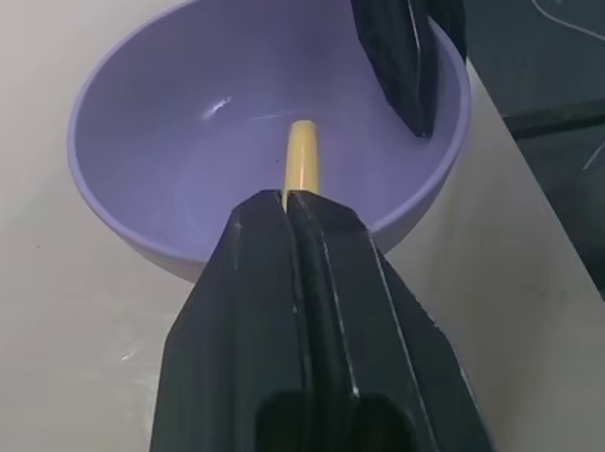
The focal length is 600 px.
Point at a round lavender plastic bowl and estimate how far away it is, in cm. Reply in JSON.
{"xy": [185, 114], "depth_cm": 24.5}
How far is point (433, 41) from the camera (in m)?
0.208
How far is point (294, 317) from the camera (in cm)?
6.3
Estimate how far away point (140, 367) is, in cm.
32.1
